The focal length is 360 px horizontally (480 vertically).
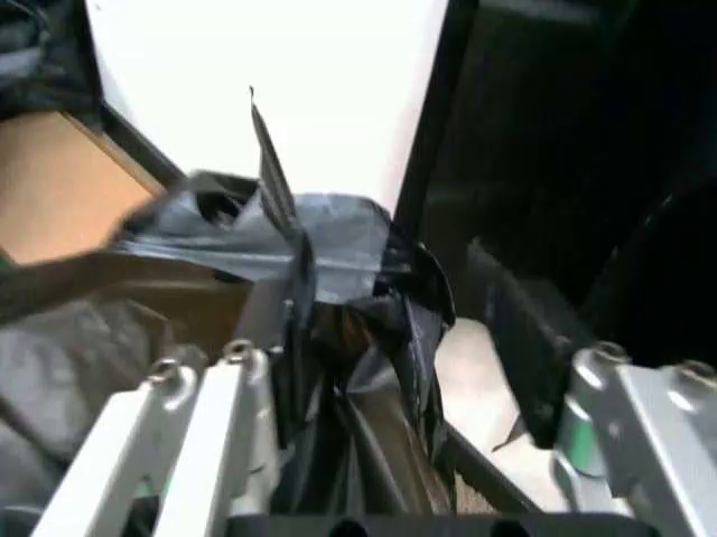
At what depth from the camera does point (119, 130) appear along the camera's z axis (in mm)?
674

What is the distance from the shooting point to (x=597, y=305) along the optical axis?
0.250 meters

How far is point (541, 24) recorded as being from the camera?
218 millimetres

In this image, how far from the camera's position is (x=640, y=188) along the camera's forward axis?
0.219 metres

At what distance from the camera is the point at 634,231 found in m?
0.224

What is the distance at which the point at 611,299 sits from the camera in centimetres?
24.3

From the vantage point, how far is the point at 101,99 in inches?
26.81
